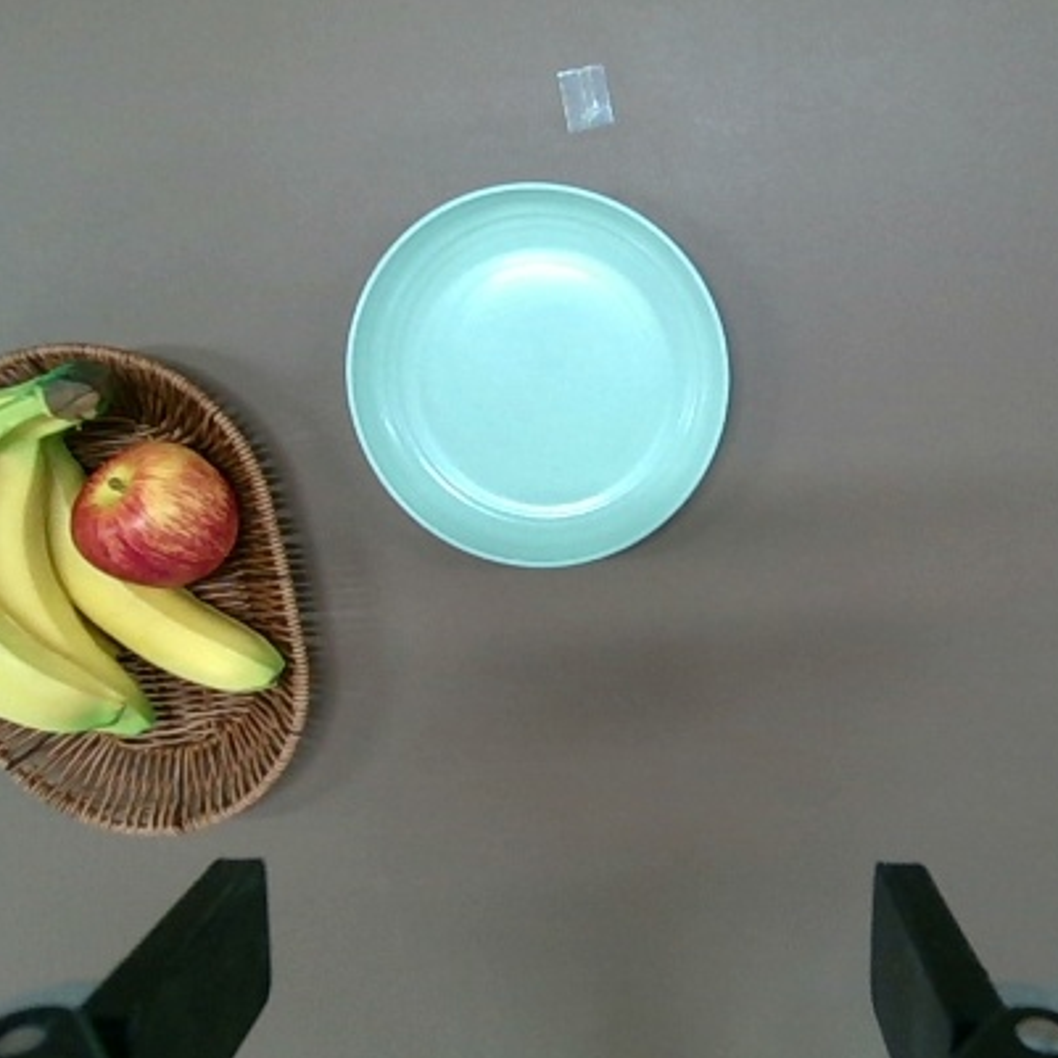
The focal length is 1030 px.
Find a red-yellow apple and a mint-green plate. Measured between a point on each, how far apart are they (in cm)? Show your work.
Red-yellow apple: pixel (159, 510), depth ≈ 50.3 cm
Mint-green plate: pixel (539, 365), depth ≈ 54.2 cm
Offset across the image ≈ 19.9 cm
Depth offset = 54.2 - 50.3 = 3.9 cm
Straight-line distance = √(offset across the image² + depth offset²) = √(19.9² + 3.9²) = 20.3 cm
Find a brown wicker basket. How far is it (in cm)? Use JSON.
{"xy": [217, 747], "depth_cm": 59.2}
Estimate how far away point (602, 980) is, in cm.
62.1
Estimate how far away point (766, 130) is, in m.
0.518
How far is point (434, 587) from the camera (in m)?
0.576
